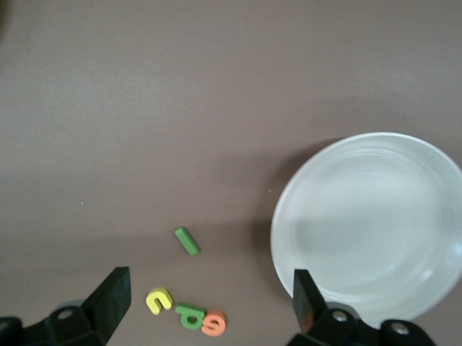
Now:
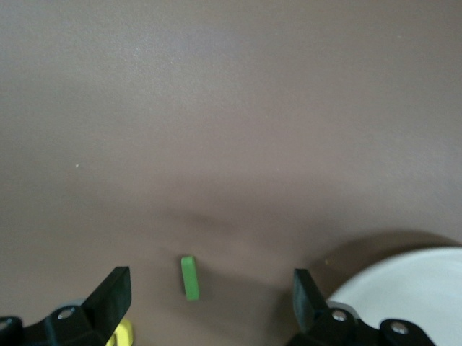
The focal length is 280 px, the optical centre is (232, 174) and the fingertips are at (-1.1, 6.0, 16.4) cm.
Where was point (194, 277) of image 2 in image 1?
[188, 240]
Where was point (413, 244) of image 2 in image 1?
[325, 143]
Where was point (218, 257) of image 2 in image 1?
[198, 219]
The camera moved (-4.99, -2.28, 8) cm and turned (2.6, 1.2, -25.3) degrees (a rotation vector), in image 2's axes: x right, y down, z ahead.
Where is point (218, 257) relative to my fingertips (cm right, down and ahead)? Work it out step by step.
In image 1: (198, 219)
Lens distortion: small
Corrected for the turn = (198, 219) rotated by (-2.6, -1.2, 25.3) degrees = (173, 212)
Shift in x = 173 - 218 = -45 px
Pixels from centre = 173 - 232 = -59 px
Depth = (focal length * move right - pixels from centre * move ahead) / shift = (280 * (-4.99) - (-59) * 8) / (-45) = (-1397.2 - (-472)) / (-45) = -925.2 / (-45) = 20.6 cm
Right of the camera = (x - centre x) * depth / focal length = (218 - 232) * 20.6 / 280 = -1.0 cm
Down from the camera = (y - centre y) * depth / focal length = (257 - 174) * 20.6 / 280 = 6.1 cm
Offset = (right, down, depth) - fingertips = (-1.0, 6.1, 20.6) - (-1.1, 6.0, 16.4) = (0.1, 0.1, 4.2) cm
Would closing now pinch that exact spot? no
